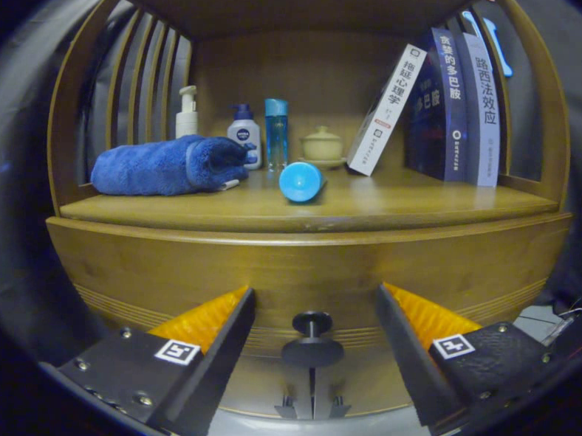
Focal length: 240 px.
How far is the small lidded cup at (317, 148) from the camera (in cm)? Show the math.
Actual size ≈ 6.7 cm
Endpoints: (303, 151), (343, 144)
Apparent size = √((343 − 303)² + (151 − 144)²) = 41 px
Distance from the camera = focal length × actual size / apparent size = 240 × 6.7 / 41 = 39.2 cm
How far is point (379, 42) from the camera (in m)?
0.420
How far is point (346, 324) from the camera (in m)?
0.146
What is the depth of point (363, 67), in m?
0.438
